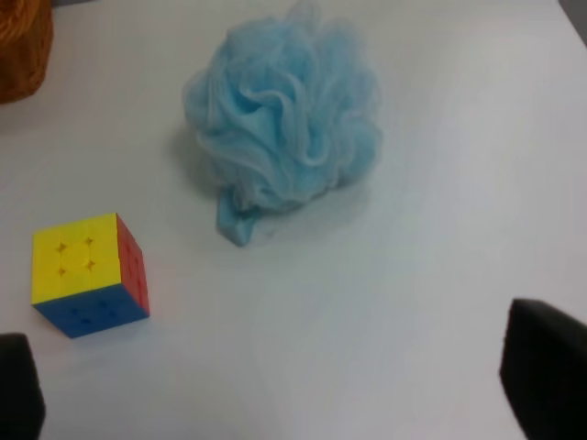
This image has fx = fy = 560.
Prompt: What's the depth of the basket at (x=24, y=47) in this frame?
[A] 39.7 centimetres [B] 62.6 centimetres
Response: A

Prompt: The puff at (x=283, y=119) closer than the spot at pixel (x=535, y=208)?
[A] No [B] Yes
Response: B

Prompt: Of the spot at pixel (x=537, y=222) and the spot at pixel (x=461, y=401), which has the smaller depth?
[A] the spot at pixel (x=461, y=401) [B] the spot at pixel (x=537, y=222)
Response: A

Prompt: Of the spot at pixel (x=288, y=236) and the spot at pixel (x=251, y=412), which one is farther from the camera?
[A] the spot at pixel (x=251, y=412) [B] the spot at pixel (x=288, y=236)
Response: B

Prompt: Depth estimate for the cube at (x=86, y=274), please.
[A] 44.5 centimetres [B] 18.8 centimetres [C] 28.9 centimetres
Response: C

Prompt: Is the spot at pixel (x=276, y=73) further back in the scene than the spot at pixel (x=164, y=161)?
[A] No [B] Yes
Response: A

